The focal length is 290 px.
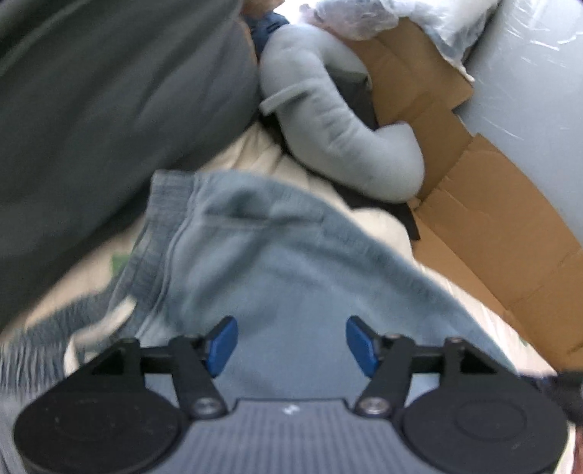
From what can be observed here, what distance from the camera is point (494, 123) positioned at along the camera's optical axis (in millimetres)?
375

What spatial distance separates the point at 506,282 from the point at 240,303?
19.82 inches

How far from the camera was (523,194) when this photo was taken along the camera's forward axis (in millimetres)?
361

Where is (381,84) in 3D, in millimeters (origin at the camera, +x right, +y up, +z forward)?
(168, 289, 455)

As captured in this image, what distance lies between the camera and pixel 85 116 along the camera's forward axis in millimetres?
184

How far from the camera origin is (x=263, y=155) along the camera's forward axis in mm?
370

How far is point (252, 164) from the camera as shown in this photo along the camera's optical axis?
35.7cm

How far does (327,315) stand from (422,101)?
0.40 metres

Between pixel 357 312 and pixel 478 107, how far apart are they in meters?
0.43

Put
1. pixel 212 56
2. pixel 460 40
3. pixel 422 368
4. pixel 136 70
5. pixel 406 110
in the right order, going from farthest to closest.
1. pixel 406 110
2. pixel 460 40
3. pixel 212 56
4. pixel 136 70
5. pixel 422 368

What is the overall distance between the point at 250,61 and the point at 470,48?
40.3 cm

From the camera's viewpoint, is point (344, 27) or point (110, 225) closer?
point (110, 225)

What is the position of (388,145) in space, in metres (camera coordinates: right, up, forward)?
(0.133, 0.126, 0.354)

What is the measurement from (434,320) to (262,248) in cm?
21.8

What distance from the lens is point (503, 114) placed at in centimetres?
35.6

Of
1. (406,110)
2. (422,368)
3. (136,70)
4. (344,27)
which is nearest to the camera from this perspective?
(422,368)

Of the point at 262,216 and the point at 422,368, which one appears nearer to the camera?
the point at 422,368

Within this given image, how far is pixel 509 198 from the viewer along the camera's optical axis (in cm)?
38.4

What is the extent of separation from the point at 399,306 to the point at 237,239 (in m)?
0.20

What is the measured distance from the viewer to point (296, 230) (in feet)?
0.94

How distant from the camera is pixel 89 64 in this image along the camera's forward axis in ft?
0.52

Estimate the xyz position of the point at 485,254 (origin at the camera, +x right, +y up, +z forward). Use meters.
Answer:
(0.379, -0.030, 0.451)

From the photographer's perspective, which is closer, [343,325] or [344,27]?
[343,325]
